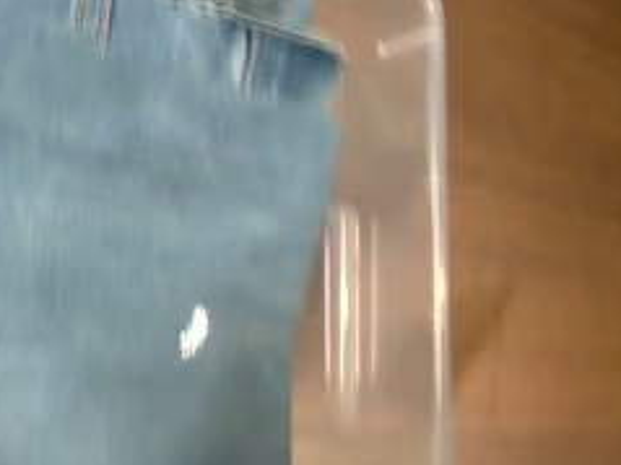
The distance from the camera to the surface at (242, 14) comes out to 26.8 centimeters.
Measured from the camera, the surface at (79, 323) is 24.6 centimeters away.
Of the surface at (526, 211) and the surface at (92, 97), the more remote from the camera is the surface at (526, 211).
